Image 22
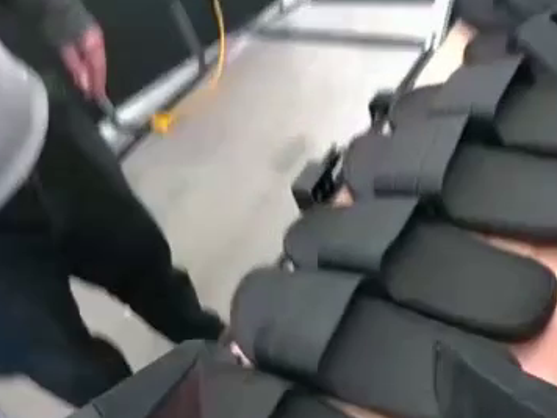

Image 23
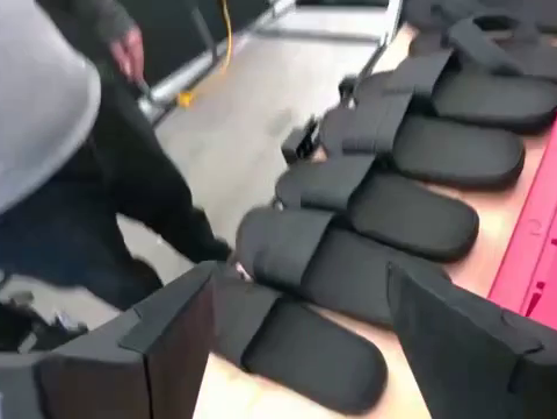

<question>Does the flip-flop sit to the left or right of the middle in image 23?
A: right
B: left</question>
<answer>A</answer>
